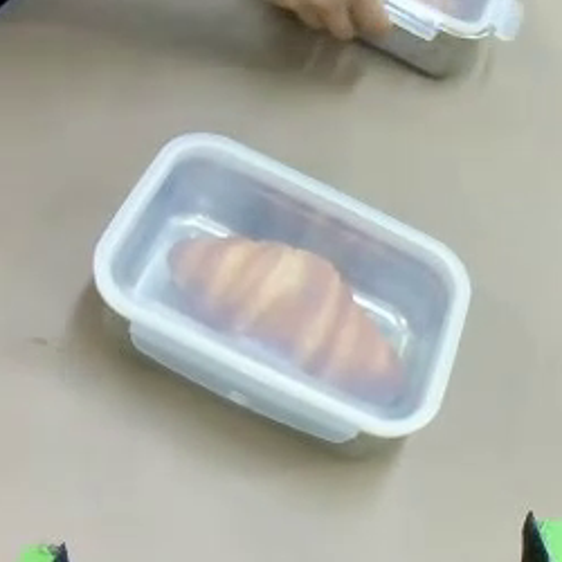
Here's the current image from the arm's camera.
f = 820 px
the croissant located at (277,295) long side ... 5.5 in.
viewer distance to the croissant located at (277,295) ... 17.4 in.
